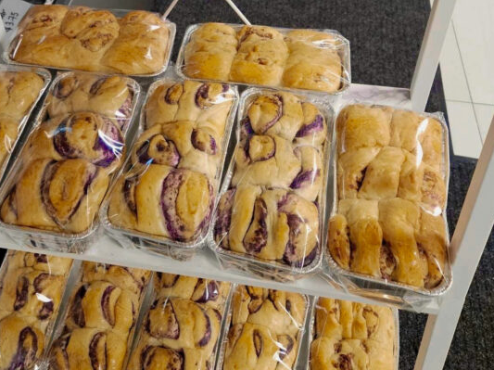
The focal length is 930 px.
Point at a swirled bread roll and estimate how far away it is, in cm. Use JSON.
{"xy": [162, 202], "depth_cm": 90.5}
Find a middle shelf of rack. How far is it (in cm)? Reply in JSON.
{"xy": [194, 267], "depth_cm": 91.4}
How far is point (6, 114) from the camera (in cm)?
99.6
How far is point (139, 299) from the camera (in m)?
1.137
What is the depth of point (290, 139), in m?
0.959
